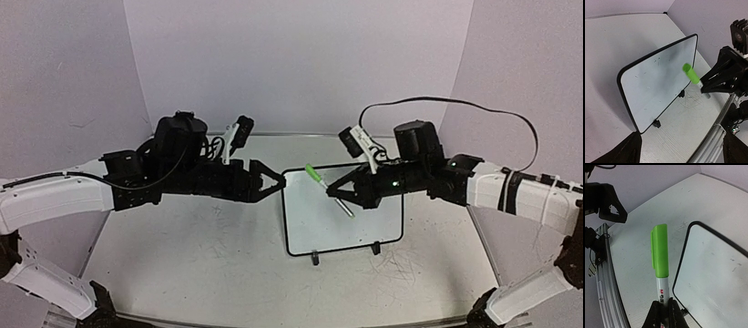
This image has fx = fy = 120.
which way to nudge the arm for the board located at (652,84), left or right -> left
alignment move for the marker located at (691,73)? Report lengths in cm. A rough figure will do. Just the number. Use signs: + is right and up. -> (1, 3)
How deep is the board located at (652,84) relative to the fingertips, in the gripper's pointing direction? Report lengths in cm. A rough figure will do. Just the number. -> 16
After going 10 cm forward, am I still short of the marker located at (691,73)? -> No
